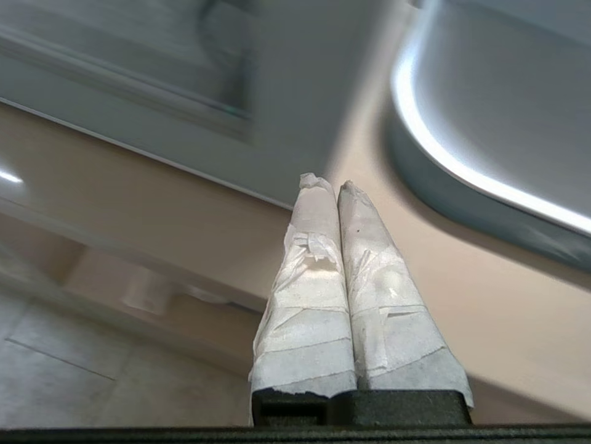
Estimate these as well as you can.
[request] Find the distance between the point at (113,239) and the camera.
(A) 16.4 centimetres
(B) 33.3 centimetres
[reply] (B)
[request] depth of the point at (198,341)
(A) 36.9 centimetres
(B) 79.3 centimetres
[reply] (B)
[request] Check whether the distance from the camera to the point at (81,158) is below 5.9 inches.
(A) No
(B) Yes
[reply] (A)
